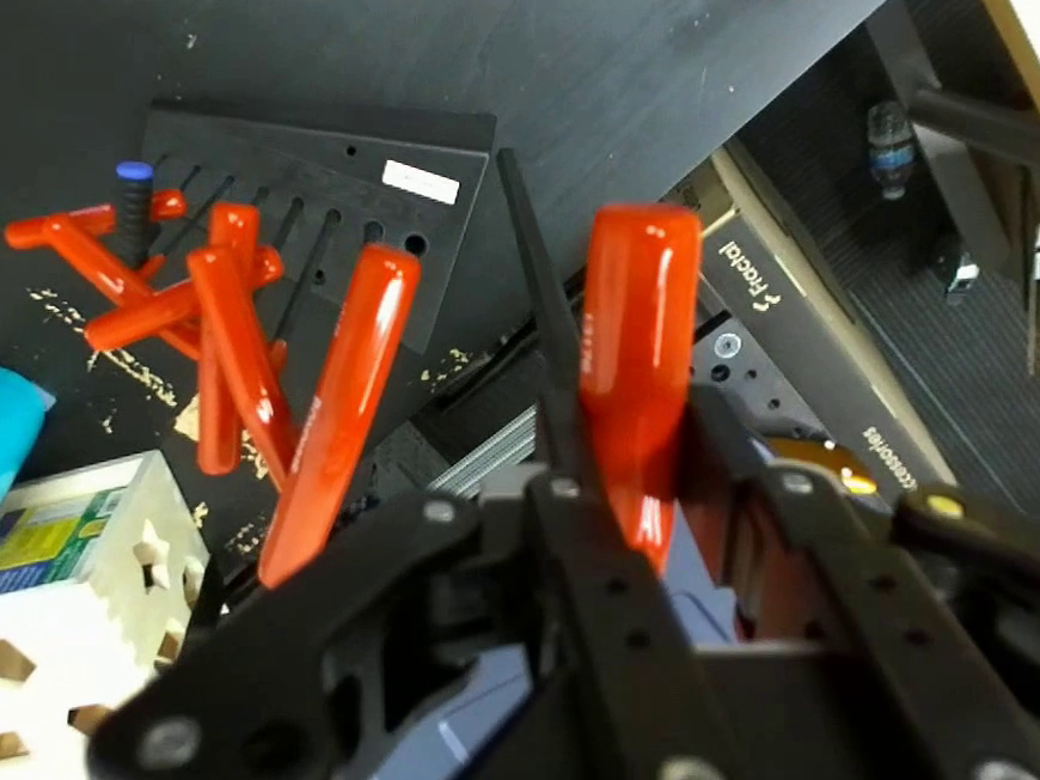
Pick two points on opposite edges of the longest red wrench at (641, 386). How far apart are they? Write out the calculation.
Real size ~ 2.0 cm
Edge pixels: (579, 381), (688, 390)
Size in pixels = sqrt((688 - 579)**2 + (390 - 381)**2) = 109 px
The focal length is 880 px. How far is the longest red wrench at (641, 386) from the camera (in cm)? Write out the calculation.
Distance = focal length * real size / size in pixels = 880 * 2.0 / 109 = 16.1 cm
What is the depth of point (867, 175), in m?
1.333
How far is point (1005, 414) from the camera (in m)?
1.522
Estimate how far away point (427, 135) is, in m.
0.522
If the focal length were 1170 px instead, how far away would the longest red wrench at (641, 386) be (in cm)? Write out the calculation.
Distance = focal length * real size / size in pixels = 1170 * 2.0 / 109 = 21.5 cm
